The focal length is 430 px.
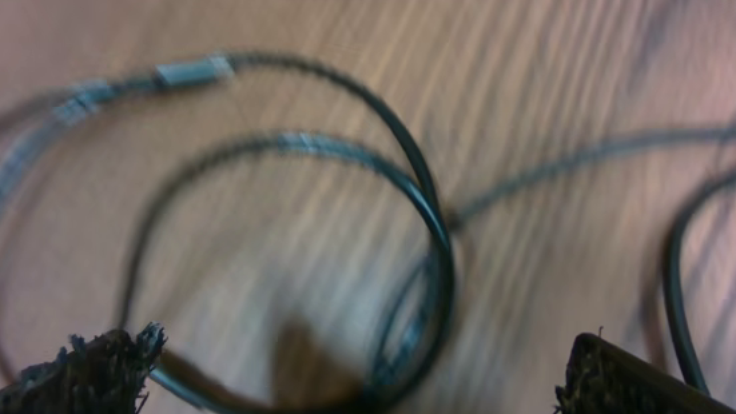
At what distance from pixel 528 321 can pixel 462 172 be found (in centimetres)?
5.4

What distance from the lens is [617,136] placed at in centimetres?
15.0

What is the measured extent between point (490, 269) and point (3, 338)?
195mm

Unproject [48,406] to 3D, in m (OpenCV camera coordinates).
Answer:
(-0.048, 0.030, 0.065)

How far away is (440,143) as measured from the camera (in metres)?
0.161

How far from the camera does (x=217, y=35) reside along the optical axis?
0.194 meters

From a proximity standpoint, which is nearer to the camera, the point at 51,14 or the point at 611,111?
the point at 611,111

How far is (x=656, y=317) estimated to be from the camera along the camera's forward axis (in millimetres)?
134

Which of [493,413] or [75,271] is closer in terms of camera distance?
[493,413]

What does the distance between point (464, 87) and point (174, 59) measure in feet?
0.431

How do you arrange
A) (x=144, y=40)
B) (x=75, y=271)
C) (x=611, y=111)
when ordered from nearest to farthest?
(x=611, y=111)
(x=75, y=271)
(x=144, y=40)

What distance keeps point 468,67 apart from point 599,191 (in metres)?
0.066

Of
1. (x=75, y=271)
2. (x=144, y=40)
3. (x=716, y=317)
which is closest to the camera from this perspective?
(x=716, y=317)

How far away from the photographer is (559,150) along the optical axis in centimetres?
15.2

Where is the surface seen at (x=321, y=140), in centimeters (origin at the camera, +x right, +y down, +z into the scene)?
(-1.9, -2.6, 17.0)

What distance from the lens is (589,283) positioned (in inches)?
5.51

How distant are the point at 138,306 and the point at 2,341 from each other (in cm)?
6.3

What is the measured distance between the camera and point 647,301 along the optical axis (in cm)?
13.6

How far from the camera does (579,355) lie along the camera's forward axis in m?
0.093

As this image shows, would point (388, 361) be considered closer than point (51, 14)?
Yes

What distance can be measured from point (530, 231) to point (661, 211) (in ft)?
0.136

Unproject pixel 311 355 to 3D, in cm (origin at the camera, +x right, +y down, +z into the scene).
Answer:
(-1.9, 5.1, 15.0)

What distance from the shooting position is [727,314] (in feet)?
0.430
